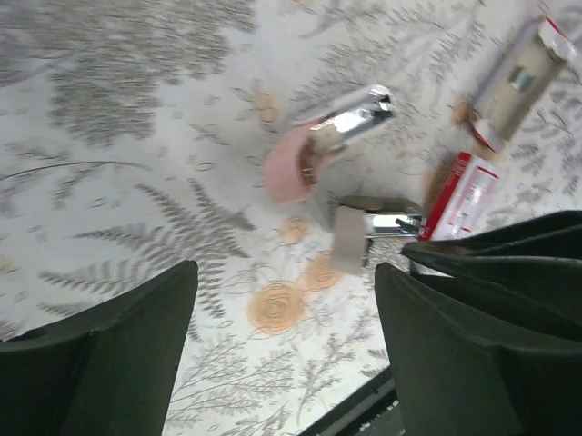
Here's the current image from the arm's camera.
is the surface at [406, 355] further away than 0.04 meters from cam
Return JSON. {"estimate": true}
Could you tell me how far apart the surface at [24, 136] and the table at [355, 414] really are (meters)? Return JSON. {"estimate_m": 0.311}
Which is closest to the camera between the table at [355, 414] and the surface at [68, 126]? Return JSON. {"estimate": "surface at [68, 126]"}
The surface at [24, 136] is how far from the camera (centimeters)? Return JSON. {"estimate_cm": 16.8}
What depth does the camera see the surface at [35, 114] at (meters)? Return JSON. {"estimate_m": 0.167}
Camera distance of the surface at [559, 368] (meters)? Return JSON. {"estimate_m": 0.047}
